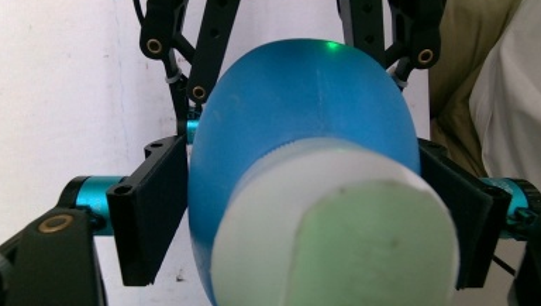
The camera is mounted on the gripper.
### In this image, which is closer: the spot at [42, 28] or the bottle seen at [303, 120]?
The bottle seen at [303, 120].

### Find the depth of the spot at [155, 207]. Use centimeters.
7.9 centimeters.

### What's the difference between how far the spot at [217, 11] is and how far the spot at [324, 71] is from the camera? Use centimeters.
3.1 centimeters.

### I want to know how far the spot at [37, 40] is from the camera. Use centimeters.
27.9 centimeters.

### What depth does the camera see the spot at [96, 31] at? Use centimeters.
28.2 centimeters.

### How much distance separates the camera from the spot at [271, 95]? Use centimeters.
7.1 centimeters.

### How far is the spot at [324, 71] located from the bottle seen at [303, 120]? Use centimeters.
1.3 centimeters.

